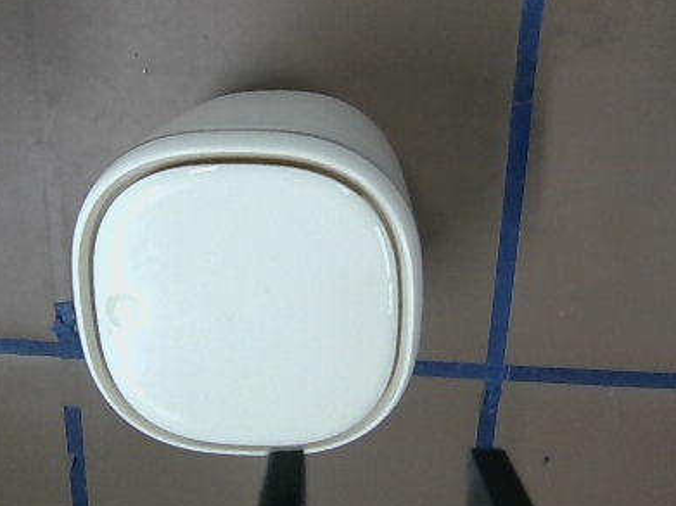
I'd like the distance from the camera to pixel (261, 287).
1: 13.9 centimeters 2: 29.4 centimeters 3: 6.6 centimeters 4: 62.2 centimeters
2
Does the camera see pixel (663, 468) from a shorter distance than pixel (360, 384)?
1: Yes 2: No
2
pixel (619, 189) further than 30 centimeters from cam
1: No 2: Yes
2
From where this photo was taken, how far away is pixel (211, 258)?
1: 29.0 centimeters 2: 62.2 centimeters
1
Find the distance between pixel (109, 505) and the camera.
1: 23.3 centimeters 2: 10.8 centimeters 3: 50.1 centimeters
3
